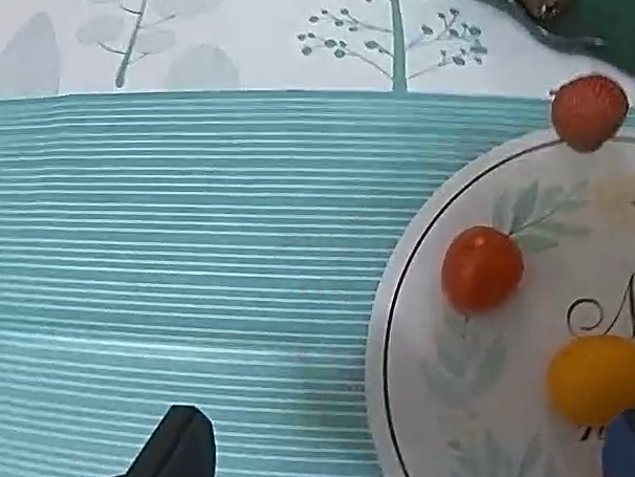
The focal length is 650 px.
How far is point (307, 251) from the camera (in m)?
0.24
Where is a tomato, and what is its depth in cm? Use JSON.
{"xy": [483, 262], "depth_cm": 21.9}
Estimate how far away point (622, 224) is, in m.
0.25
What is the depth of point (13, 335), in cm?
22.4
